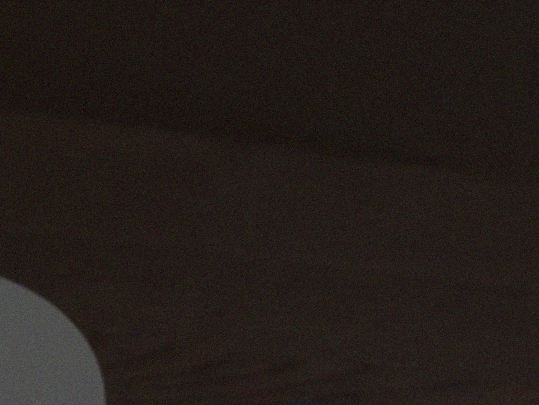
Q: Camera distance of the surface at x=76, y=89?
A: About 23.6 in.
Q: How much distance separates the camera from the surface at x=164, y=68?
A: It's 23.2 in away.
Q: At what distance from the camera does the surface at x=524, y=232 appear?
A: 21.1 in from the camera.
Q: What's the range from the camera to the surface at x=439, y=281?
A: It's 18.6 in away.
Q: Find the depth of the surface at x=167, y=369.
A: It's about 14.8 in away.
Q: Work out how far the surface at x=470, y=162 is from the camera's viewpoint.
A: The camera is 24.1 in from the surface at x=470, y=162.
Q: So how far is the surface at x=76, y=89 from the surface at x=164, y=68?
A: Somewhere around 2.6 in.
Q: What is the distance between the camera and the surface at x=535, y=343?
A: That's 16.8 in.
